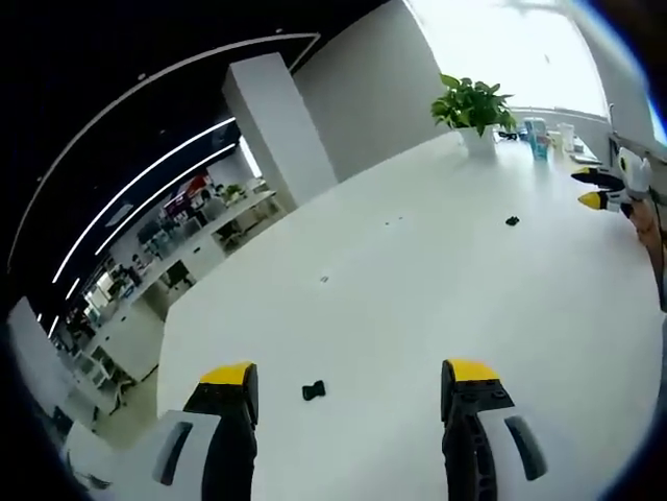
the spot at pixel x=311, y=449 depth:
17.1cm
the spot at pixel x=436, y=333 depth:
23.7cm
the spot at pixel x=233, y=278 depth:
62.0cm
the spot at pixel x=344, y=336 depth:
29.3cm
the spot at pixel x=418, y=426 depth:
15.9cm
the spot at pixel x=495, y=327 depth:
20.3cm
